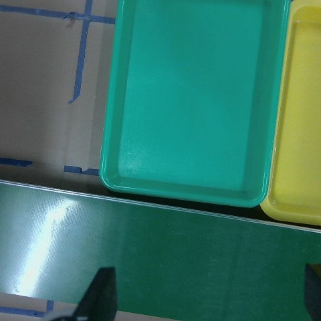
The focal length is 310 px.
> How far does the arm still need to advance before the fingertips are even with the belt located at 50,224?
25.5 centimeters
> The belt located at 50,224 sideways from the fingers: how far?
Left by 19.5 centimeters
